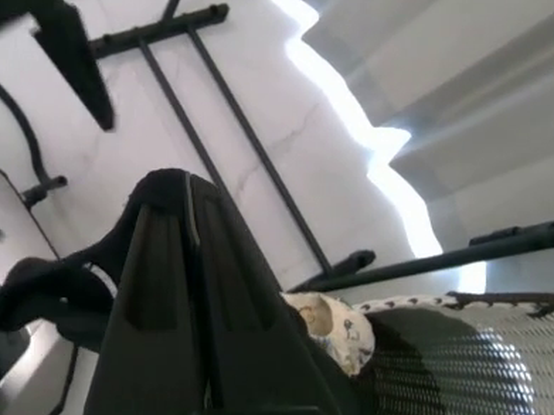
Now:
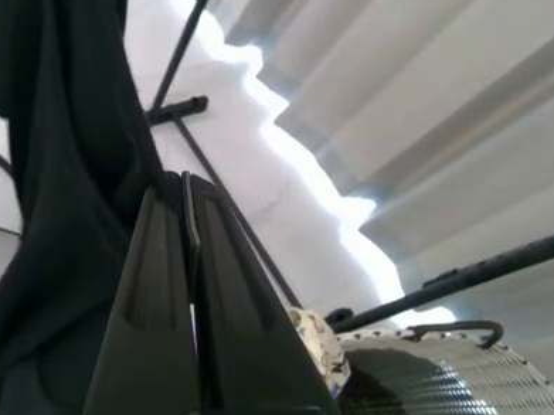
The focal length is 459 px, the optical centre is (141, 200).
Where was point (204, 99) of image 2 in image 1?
[224, 8]
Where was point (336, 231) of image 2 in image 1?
[364, 164]
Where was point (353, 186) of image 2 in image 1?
[388, 115]
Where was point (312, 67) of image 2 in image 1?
out of view
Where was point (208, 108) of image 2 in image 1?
[228, 18]
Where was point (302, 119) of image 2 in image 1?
[334, 35]
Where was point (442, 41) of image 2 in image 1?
out of view
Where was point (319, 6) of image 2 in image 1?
out of view
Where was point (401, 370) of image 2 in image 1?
[428, 327]
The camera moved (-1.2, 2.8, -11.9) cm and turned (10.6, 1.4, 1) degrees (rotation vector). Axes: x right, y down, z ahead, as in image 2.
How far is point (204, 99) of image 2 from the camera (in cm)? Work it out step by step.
Same point in image 1: (224, 8)
Lens distortion: small
Without the rotation = (224, 8) rotated by (-10.6, -1.4, -1) degrees = (206, 101)
Shift in x = 206 - 204 = 2 px, too small to triangulate
Depth by eye ≈ 136.0 cm
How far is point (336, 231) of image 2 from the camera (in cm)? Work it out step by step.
Same point in image 1: (364, 164)
Lens distortion: small
Without the rotation = (364, 164) rotated by (-10.6, -1.4, -1) degrees = (351, 245)
Shift in x = 351 - 336 = 15 px
Pixels from centre = 351 - 141 = 210 px
Depth = (focal length × move right - pixels from centre × move ahead) / shift = (459 × (-1.2) - 210 × (-11.9)) / 15 = (-550.8 - (-2499)) / 15 = 1948.2 / 15 = 129.9 cm
